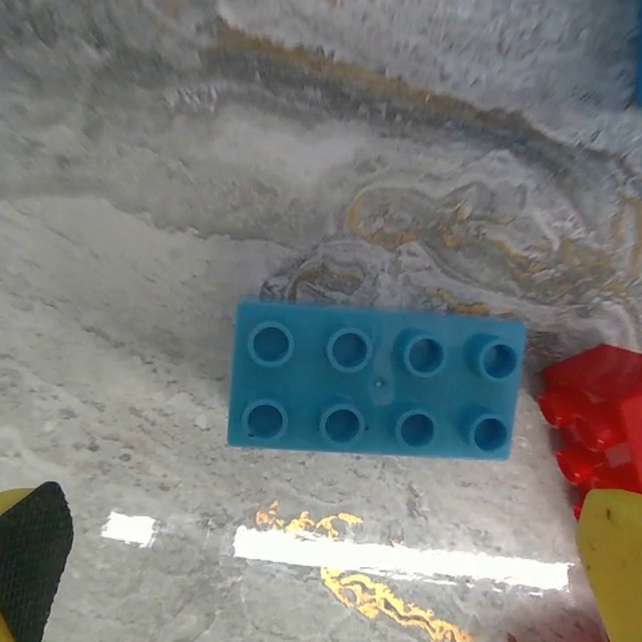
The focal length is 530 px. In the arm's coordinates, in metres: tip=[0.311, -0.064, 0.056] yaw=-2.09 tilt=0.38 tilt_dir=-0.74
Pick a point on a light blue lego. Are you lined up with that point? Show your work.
Light blue lego: at (329, 380)
Going straight down, the gripper lands at: (304, 447)
Error right in the picture ≈ 0.004 m
Error up in the picture ≈ 0.021 m
Picture right, in the arm's axes = (cos(yaw), sin(yaw)) = (cos(-2.09), sin(-2.09)) = (-0.496, -0.868)
Picture up, in the arm's axes = (-sin(yaw), cos(yaw)) = (0.868, -0.496)
Move = error right · picture right + error up · picture up = 0.004 · (-0.496, -0.868) + 0.021 · (0.868, -0.496) = (0.016, -0.014) m
New position = tip + move = (0.311, -0.064) + (0.016, -0.014) = (0.327, -0.078) m
Distance to move = √(0.016² + (-0.014)²) = 0.021 m
Lined up (within 0.02 m)? 0.021 ≥ 0.02, so no
